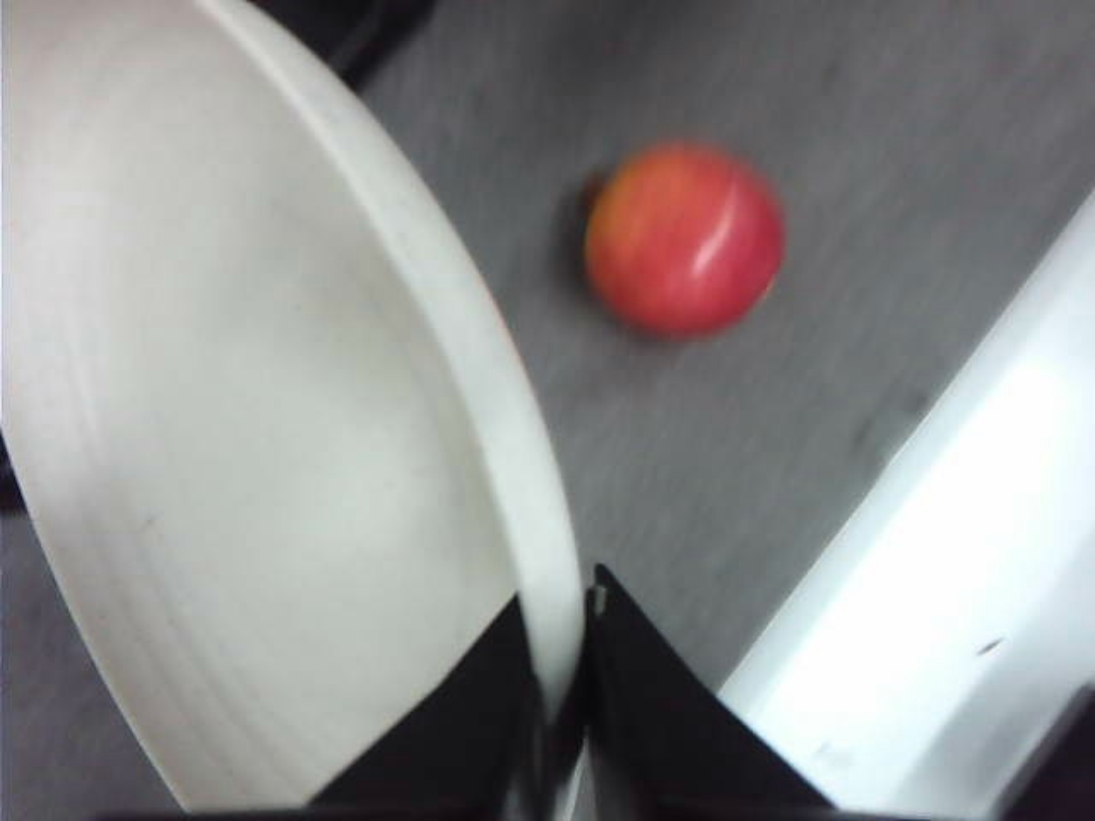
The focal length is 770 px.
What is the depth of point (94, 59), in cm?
14.5
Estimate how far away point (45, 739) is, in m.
0.367
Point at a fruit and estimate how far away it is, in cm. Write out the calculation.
Location: (686, 223)
Edge pixels: (585, 240), (782, 240)
Size in the image = 782 - 585 = 197 px
True size ≈ 7.8 cm
Depth = focal length * true size / size in the image = 770 * 7.8 / 197 = 30.5 cm
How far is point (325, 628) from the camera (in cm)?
17.8
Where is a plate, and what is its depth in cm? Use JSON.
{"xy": [276, 435], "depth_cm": 16.5}
